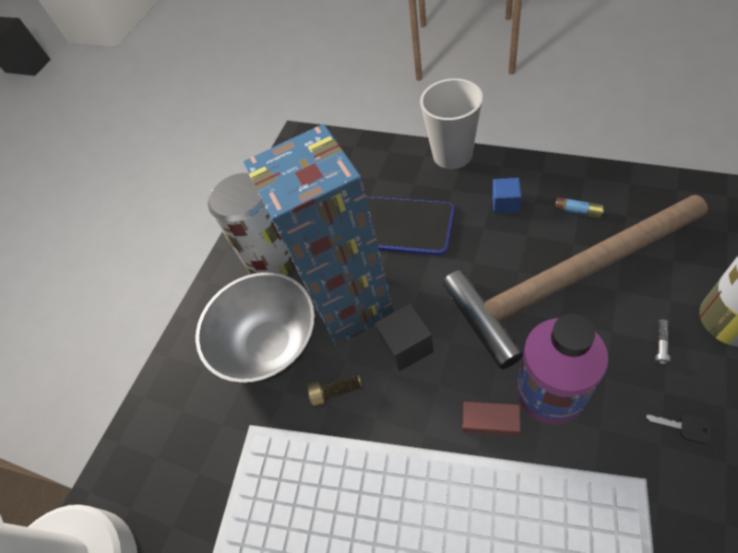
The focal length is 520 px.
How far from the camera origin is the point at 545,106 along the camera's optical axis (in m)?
1.989

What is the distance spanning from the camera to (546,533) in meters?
0.417

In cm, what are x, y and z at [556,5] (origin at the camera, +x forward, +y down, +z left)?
(231.4, -121.2, -84.0)

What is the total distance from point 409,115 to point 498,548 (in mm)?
1879

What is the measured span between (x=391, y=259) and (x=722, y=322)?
33.0cm

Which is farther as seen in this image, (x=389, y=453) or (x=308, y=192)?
(x=389, y=453)

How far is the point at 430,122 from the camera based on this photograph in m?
0.603

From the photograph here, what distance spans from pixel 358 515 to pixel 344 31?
244.5 cm

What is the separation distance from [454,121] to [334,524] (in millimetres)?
434

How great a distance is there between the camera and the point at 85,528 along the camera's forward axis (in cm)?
45.9

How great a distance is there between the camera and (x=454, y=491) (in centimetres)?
44.4

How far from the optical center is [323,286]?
0.462 m

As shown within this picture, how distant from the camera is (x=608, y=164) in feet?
2.062

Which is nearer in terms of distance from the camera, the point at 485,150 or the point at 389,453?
the point at 389,453

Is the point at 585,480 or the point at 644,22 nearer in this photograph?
the point at 585,480

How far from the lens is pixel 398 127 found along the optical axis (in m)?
2.055

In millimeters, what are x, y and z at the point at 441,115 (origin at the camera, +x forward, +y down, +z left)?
(654, -204, -92)

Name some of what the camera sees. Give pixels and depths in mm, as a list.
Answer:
- bolt [662,344]: 491 mm
- box [325,229]: 406 mm
- cube [405,336]: 503 mm
